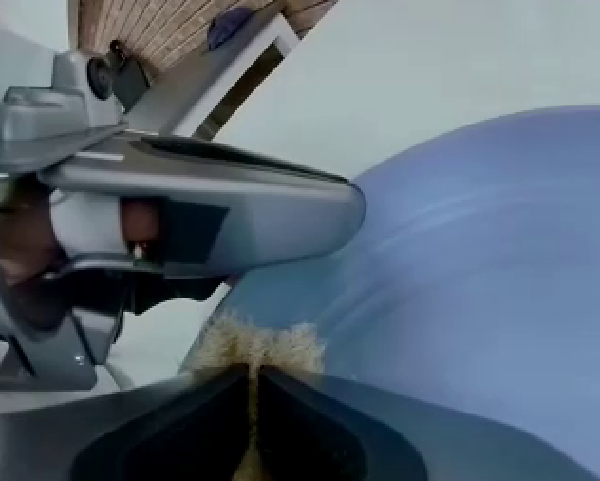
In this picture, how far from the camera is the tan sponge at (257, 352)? I'd estimate 103 millimetres.
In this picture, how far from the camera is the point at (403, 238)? I'd estimate 115 millimetres.
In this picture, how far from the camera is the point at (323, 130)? I'd estimate 208 millimetres.
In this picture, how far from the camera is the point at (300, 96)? I'd estimate 254 millimetres.
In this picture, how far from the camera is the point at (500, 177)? I'd estimate 95 millimetres.
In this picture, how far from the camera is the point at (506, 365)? I'd estimate 88 millimetres.
